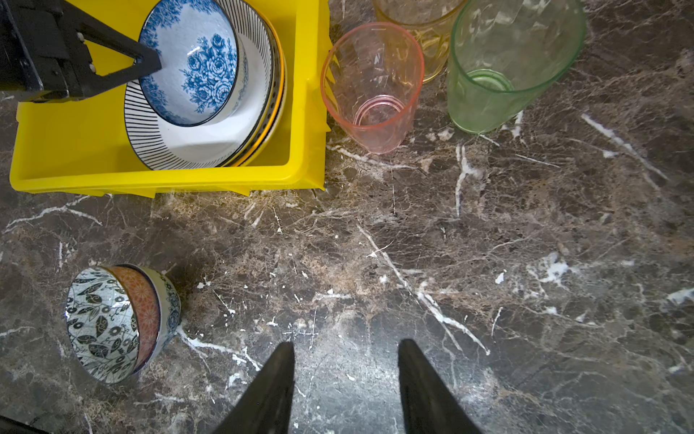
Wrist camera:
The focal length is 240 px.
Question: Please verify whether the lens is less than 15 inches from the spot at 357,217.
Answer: Yes.

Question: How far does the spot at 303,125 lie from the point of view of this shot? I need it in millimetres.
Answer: 195 millimetres.

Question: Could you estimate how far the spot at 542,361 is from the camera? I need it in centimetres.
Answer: 22.2 centimetres.

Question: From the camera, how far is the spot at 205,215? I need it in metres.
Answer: 0.328 metres.

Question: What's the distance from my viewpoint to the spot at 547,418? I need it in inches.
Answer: 8.6 inches.

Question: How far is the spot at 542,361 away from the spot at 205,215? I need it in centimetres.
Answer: 40.4 centimetres.

